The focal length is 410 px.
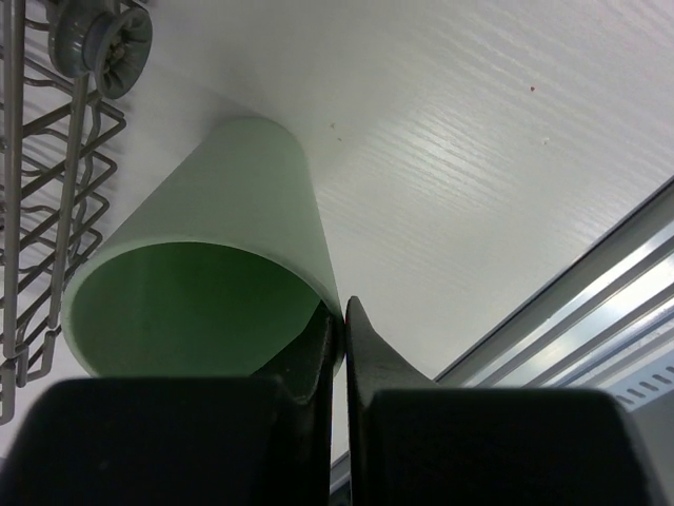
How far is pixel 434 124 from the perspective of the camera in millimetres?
208

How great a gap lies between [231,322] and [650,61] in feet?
0.71

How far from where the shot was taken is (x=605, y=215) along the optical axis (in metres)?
0.23

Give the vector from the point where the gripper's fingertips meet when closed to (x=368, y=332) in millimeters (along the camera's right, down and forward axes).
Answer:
(8, 2, -40)

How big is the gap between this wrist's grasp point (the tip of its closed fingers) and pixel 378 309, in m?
0.15

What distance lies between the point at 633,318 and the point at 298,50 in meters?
0.27

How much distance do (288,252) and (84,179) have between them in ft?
0.63

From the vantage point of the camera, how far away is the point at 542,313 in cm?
28.1

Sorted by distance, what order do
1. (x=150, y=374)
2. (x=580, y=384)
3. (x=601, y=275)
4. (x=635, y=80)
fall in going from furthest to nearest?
(x=580, y=384)
(x=601, y=275)
(x=635, y=80)
(x=150, y=374)

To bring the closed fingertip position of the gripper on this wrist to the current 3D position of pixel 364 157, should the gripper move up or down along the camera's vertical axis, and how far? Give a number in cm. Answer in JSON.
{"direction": "up", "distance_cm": 7.1}

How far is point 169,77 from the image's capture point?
0.678 feet

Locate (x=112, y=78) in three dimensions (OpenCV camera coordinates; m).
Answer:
(-0.074, -0.056, 0.130)

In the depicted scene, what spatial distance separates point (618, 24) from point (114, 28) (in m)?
0.20

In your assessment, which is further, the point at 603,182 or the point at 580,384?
the point at 580,384

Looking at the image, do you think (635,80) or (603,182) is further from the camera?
(603,182)

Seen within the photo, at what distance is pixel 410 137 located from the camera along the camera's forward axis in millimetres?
214

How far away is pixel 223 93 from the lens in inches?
8.22

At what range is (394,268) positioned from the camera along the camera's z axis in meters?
0.27

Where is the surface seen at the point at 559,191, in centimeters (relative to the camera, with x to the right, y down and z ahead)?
(11.8, -3.4, 22.3)

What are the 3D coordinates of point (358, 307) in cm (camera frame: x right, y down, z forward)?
(0.5, 1.7, 13.3)

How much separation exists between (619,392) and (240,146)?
0.33 meters

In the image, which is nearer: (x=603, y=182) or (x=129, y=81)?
(x=129, y=81)

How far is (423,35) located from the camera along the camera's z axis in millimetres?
184

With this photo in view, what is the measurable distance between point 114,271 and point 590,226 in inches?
9.43

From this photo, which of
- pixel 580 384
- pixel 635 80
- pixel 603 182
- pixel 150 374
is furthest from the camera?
pixel 580 384

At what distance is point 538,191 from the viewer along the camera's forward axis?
22.4cm

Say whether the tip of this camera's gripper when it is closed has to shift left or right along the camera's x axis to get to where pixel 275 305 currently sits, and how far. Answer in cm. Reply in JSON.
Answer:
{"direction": "left", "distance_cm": 2.8}
